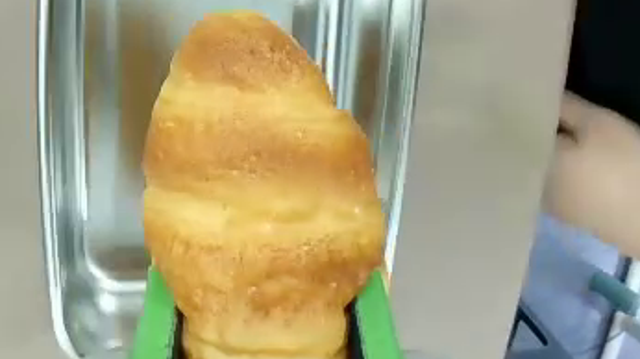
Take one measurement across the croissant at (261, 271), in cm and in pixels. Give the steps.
Real size ~ 4.2 cm
Opposite edges: (168, 283), (379, 257)
Size in pixels = sqrt((379 - 168)**2 + (283 - 257)**2) = 213 px
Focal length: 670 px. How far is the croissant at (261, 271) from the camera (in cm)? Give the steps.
Distance = focal length * real size / size in pixels = 670 * 4.2 / 213 = 13.2 cm
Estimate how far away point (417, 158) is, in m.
0.307
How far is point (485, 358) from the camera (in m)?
0.357
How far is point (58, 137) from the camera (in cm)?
21.5
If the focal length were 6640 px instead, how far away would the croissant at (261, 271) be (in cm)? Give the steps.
Distance = focal length * real size / size in pixels = 6640 * 4.2 / 213 = 130.9 cm
